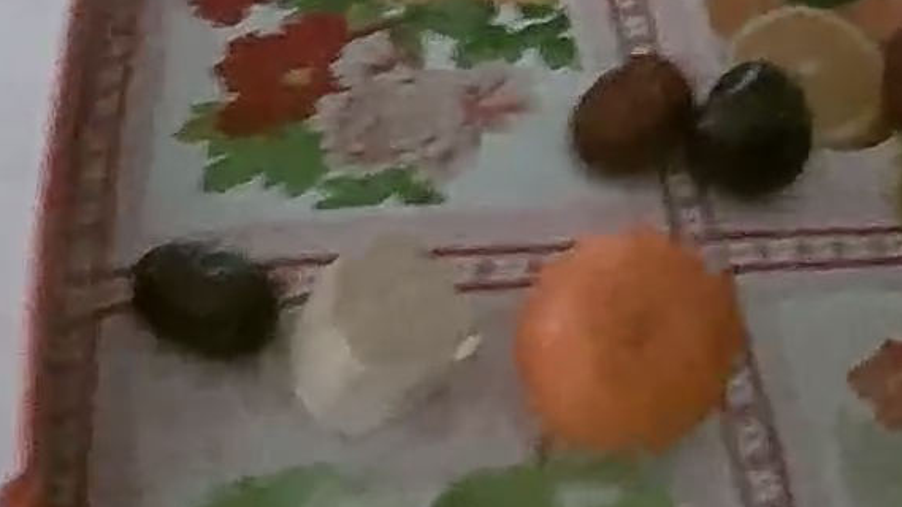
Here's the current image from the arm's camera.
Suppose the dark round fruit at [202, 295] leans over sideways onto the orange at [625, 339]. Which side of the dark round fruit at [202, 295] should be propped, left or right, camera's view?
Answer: Right.
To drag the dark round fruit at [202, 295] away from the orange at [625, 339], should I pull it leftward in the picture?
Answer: Yes.
